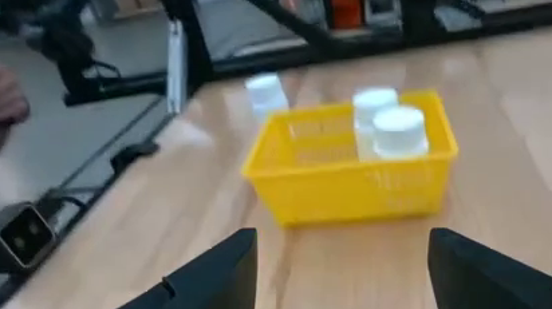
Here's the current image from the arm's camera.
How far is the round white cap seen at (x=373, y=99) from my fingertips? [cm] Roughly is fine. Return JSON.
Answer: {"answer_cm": 25}
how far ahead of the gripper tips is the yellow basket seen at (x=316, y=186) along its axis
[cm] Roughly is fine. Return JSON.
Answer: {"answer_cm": 20}
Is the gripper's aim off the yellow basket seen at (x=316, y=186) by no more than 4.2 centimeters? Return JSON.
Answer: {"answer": false}
